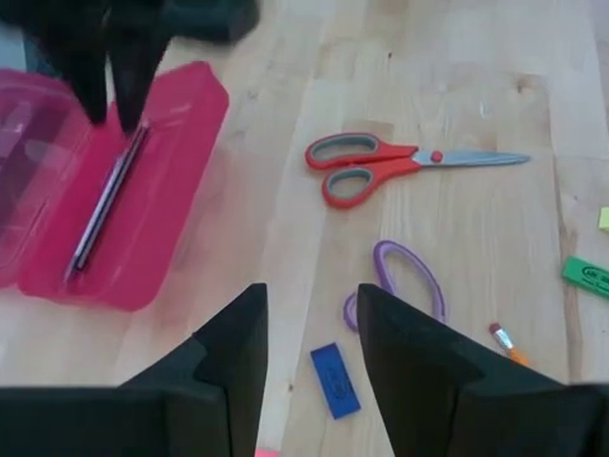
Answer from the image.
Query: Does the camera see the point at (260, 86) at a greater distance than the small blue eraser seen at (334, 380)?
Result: yes
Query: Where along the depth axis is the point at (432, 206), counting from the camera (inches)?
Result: 14.1
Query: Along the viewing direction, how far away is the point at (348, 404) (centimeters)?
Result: 28.5
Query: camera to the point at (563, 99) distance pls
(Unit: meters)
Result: 0.402
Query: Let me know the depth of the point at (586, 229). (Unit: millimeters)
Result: 342
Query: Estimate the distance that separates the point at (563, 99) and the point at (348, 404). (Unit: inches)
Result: 13.6
